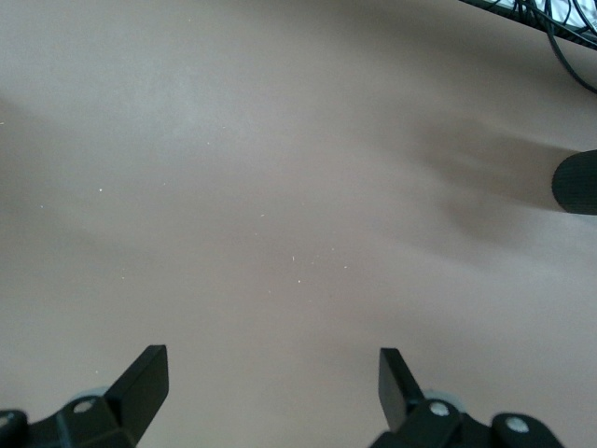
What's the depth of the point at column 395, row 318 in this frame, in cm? 58.7 centimetres.
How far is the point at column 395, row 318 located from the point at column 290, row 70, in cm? 42.8 centimetres.
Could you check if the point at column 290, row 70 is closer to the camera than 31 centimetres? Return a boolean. False
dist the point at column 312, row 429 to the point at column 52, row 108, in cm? 67.8 centimetres.
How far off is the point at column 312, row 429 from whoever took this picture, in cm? 60.7 centimetres.
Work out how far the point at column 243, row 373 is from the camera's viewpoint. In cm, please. 60.2 centimetres.
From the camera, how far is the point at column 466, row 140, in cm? 55.9 centimetres.
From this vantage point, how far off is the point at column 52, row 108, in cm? 57.2 centimetres.
